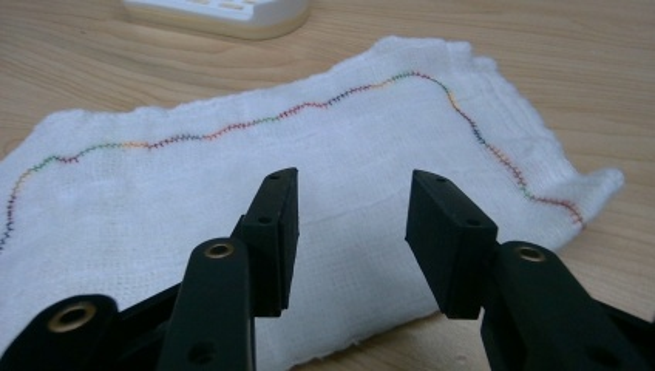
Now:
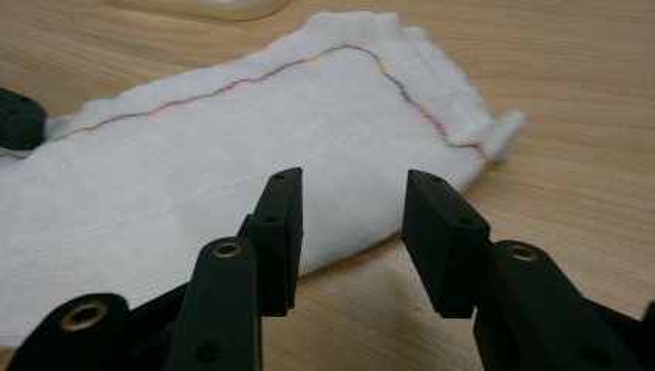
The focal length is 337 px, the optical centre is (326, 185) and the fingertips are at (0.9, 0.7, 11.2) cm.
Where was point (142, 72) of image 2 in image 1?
[158, 93]
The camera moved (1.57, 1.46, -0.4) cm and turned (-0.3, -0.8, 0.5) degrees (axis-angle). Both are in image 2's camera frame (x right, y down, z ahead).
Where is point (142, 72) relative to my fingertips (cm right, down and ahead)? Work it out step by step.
In image 1: (158, 93)
Lens distortion: small
With the camera's turn undone = (158, 93) rotated by (0.3, 0.8, -0.5) degrees = (163, 93)
Parallax in x = 163 − 142 = 21 px
Pixels from centre = 163 − 326 = -163 px
Depth = (focal length × move right − pixels from centre × move ahead) ÷ parallax = (337 × 1.57 − (-163) × (-0.4)) ÷ 21 = (529.09 − 65.2) ÷ 21 = 463.89 ÷ 21 = 22.1 cm
Right of the camera = (x − centre x) × depth ÷ focal length = (142 − 326) × 22.1 ÷ 337 = -12.1 cm
Down from the camera = (y − centre y) × depth ÷ focal length = (72 − 185) × 22.1 ÷ 337 = -7.4 cm
From the fingertips = (right, down, depth) − fingertips = (-12.1, -7.4, 22.1) − (0.9, 0.7, 11.2) = (-13.0, -8.1, 10.9) cm
Is that point where the fingertips would close? no
